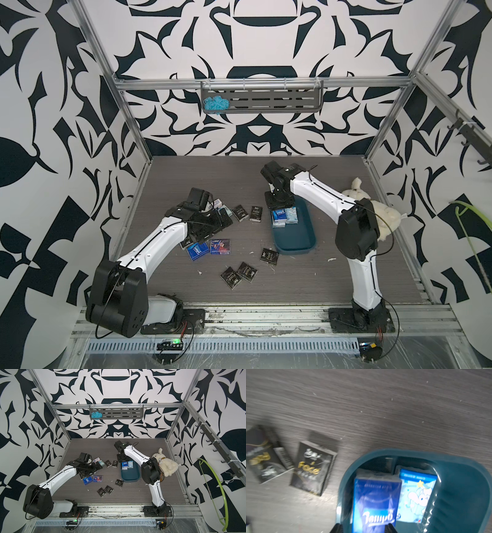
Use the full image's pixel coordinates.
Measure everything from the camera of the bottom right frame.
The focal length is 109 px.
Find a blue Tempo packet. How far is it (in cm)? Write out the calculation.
Location: (375, 503)
Edge pixels: (353, 503), (397, 510)
Size in pixels = sqrt((397 - 353)**2 + (510 - 503)**2) = 45 px
Real size ~ 5.0 cm
Depth = focal length * real size / size in pixels = 109 * 5.0 / 45 = 12.1 cm
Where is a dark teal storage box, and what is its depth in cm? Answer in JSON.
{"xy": [468, 503], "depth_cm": 13.4}
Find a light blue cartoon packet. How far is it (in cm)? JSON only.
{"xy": [416, 496], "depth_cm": 14.9}
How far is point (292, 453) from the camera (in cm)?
16.8
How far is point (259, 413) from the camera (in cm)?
15.5
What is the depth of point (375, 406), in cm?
15.3
